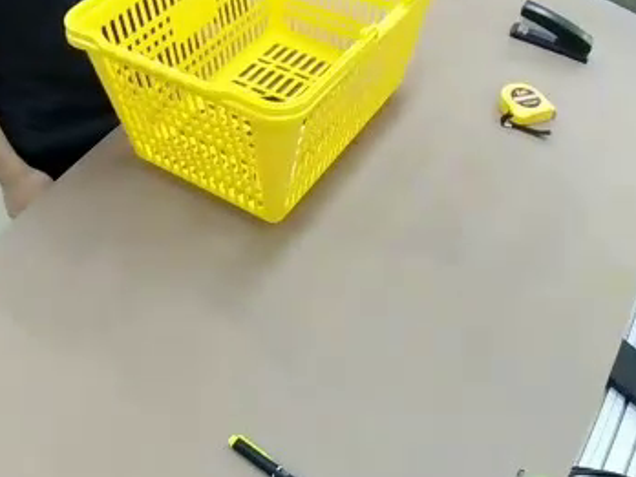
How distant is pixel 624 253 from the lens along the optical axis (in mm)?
676

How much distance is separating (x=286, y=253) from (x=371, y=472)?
0.231 m

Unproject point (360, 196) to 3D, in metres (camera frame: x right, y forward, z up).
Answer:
(0.045, 0.696, 0.045)

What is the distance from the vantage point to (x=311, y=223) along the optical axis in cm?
67.0

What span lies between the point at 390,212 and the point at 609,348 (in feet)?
0.860

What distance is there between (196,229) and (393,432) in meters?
0.280

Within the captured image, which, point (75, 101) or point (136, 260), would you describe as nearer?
point (136, 260)

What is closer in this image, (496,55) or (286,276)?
(286,276)

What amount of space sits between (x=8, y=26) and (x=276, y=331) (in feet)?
1.608

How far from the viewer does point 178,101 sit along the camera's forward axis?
0.553 metres

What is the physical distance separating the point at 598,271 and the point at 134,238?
48.2 centimetres

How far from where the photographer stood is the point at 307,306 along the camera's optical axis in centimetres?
60.9

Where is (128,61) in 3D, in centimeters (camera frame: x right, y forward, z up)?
(-15.6, 52.9, 15.1)

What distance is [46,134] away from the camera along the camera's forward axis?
83.9cm

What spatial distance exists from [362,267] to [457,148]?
210mm

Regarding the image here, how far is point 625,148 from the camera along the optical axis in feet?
2.560

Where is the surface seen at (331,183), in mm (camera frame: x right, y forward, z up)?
(15, 703, 59)

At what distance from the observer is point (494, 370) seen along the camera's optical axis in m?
0.580

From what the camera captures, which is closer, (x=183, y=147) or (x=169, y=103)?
(x=169, y=103)

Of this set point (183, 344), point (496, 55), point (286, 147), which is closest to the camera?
point (286, 147)

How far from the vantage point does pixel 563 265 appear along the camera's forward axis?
2.163 feet

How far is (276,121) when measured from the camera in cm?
49.2

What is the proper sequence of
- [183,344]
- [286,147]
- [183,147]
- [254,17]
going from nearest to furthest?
1. [286,147]
2. [183,344]
3. [183,147]
4. [254,17]
